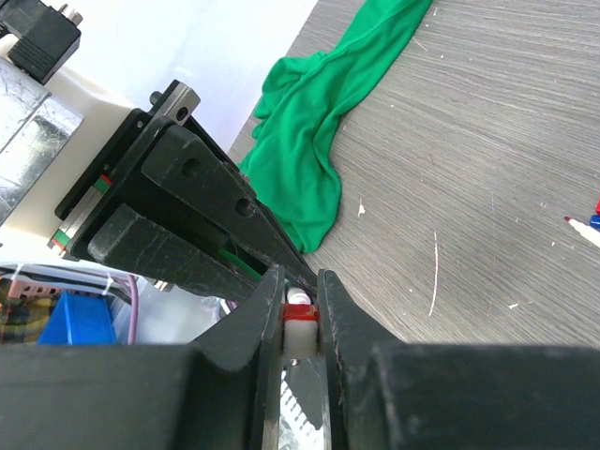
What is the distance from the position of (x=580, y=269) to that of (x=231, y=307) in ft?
1.38

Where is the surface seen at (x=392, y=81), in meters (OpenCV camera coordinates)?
(0.110, -0.170, 0.479)

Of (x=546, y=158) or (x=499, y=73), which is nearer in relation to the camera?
(x=546, y=158)

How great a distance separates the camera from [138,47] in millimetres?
597

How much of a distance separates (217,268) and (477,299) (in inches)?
9.96

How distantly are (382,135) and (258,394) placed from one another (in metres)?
0.43

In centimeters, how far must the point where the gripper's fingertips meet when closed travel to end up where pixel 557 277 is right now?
24.9

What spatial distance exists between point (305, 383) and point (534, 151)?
32.0 cm

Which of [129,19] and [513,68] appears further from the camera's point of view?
[129,19]

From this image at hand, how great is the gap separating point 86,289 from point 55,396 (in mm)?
812

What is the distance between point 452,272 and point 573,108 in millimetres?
168

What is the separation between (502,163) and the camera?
0.36 meters

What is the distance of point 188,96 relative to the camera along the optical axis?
0.16 meters

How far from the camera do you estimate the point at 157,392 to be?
0.03 metres

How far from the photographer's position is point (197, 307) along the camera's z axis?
625 mm

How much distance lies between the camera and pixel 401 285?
393 mm

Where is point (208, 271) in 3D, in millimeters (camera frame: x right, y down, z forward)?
(-38, 20, 171)

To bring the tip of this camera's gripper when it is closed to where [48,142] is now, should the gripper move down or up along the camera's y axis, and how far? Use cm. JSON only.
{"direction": "up", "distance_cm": 4.0}

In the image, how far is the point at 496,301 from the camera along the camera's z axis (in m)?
0.33

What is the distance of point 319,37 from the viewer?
60.6cm

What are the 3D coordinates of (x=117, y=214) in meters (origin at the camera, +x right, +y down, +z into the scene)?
(-0.063, -0.004, 0.142)

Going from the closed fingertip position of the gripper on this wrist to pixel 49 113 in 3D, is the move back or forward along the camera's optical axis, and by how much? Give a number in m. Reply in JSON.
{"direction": "back", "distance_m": 0.052}

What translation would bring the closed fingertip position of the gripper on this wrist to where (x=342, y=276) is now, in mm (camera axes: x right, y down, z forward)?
(47, 37, 298)

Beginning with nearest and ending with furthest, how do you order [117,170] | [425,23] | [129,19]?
[117,170] < [425,23] < [129,19]

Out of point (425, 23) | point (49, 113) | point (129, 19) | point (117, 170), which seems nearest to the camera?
point (49, 113)

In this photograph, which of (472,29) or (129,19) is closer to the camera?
(472,29)

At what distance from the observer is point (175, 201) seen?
0.16 meters
